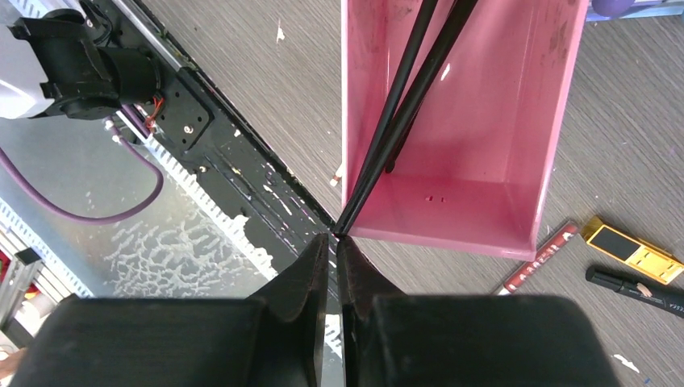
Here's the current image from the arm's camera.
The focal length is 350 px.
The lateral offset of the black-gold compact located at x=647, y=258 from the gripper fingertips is 27 centimeters right.
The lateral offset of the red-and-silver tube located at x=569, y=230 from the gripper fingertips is 22 centimeters right.
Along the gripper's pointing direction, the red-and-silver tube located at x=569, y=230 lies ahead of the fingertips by 10 centimeters.
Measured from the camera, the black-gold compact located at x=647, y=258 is 30 centimeters away.
